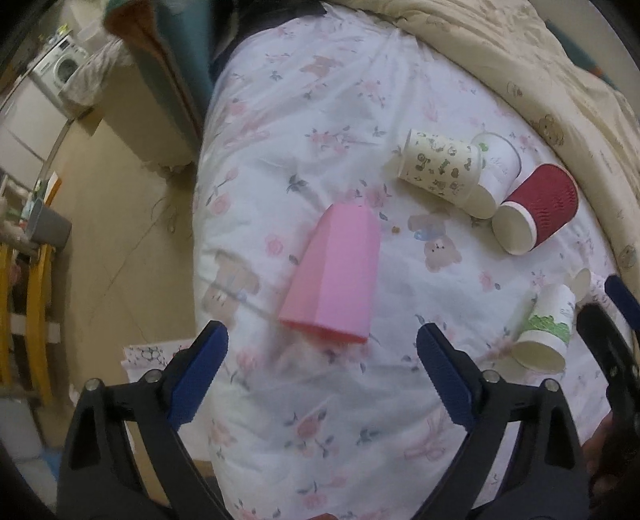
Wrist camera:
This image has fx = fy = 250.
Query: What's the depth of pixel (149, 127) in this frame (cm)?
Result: ~47 cm
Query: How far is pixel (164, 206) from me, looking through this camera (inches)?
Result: ~30 in
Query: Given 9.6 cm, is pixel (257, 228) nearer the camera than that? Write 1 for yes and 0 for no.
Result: 0
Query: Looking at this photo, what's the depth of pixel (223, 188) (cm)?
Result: ~21 cm
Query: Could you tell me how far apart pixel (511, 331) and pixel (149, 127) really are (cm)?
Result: ~83 cm
